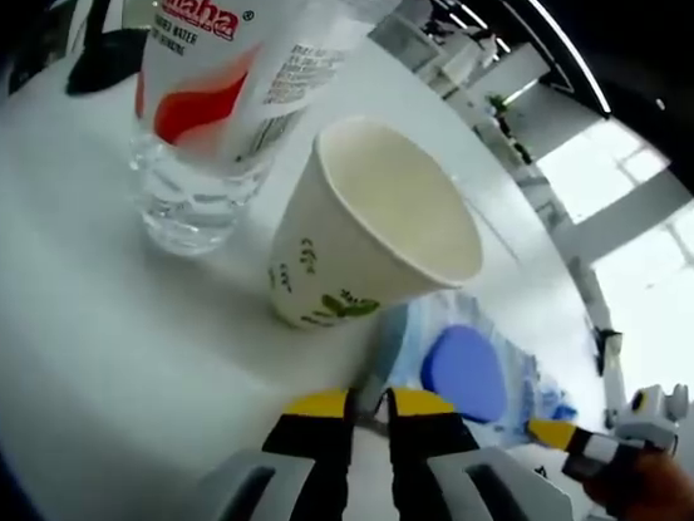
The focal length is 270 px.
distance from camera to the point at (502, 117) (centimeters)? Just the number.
275.8
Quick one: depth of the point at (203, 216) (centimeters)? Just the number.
8.3
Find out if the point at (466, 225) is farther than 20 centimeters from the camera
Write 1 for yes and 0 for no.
0
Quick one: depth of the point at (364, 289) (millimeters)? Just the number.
79
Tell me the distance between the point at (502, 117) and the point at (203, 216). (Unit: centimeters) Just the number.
391.5
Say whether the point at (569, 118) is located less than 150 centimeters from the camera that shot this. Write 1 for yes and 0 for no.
0
